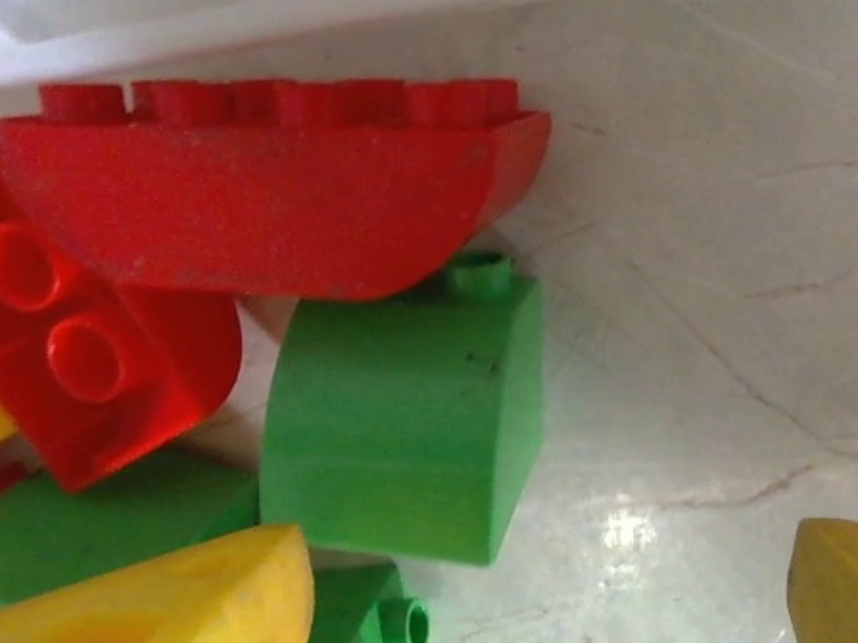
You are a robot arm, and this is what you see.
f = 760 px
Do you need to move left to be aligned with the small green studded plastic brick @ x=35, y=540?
Yes

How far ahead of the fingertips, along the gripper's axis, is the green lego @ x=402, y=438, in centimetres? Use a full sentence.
The green lego @ x=402, y=438 lies ahead of the gripper tips, along the gripper axis, by 0.8 centimetres.

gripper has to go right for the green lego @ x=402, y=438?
No

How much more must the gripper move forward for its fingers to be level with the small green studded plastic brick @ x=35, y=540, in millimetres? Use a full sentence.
The axial distance from the jaws to the small green studded plastic brick @ x=35, y=540 is 11 millimetres.

